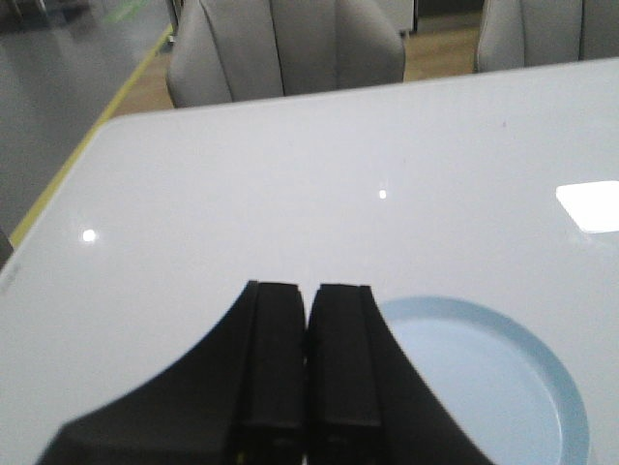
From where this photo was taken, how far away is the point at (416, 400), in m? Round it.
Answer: It's about 0.08 m away.
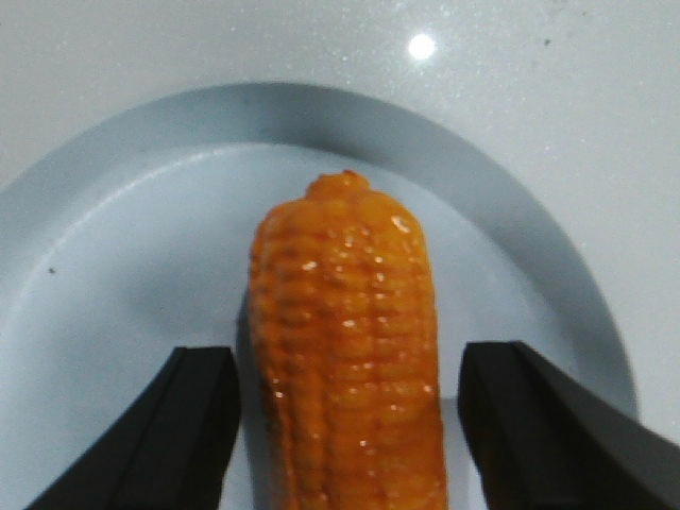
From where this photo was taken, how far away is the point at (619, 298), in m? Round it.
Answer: It's about 0.15 m away.
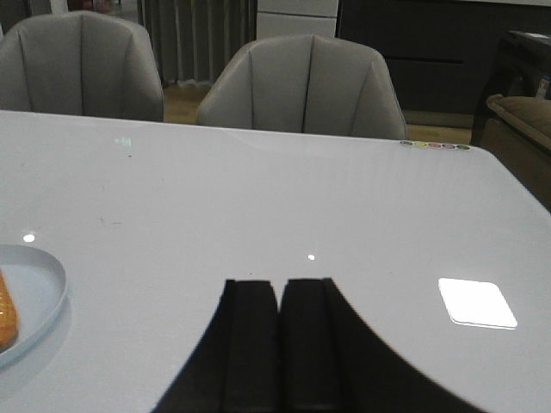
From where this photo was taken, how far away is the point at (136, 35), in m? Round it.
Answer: It's about 1.09 m away.
